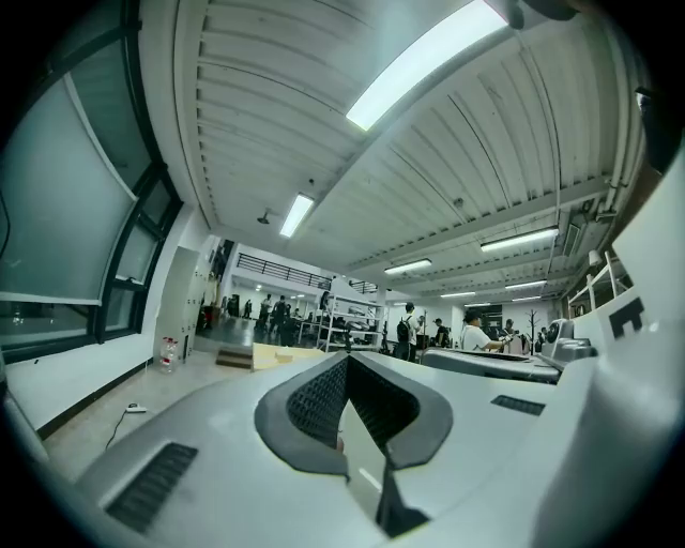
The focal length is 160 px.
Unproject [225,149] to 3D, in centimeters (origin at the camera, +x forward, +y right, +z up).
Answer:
(137.3, -141.9, 147.0)

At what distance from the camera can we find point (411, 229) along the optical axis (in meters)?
2.567

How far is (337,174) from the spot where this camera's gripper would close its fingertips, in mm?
2025

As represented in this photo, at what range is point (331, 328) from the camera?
3.712 m

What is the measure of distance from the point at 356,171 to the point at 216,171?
1.979m

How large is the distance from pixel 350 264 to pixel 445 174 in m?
3.417

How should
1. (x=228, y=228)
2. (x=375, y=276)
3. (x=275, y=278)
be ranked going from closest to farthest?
(x=228, y=228)
(x=375, y=276)
(x=275, y=278)

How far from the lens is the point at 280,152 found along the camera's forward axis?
57.98 inches

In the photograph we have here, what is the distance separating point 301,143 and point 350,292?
17.400ft

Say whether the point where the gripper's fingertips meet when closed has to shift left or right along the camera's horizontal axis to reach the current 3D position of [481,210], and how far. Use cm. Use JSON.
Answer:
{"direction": "right", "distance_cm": 186.6}

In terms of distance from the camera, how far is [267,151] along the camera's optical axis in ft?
4.783

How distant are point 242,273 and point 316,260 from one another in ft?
11.167

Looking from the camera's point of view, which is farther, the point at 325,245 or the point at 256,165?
the point at 325,245

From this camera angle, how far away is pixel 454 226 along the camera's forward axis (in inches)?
88.19

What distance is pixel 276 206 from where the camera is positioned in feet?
7.994

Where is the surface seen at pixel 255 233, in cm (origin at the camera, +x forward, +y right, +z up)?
(350.7, -213.7, 93.8)

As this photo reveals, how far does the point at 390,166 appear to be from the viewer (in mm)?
1530

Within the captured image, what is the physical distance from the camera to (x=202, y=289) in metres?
2.455

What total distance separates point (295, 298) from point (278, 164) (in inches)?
210.08

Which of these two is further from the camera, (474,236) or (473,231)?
(474,236)

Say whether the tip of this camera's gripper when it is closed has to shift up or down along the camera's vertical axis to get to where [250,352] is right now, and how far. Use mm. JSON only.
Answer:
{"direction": "down", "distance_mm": 1641}

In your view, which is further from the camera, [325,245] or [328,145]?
[325,245]

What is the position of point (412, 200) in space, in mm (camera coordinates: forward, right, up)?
(1954, 888, 963)

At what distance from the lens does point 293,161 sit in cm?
158.6

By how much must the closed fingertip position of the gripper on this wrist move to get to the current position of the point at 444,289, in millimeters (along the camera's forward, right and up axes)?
(5247, 3599, -537)

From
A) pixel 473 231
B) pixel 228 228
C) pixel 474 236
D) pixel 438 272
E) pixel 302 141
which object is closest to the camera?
pixel 302 141

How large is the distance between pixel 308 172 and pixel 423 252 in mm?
2692
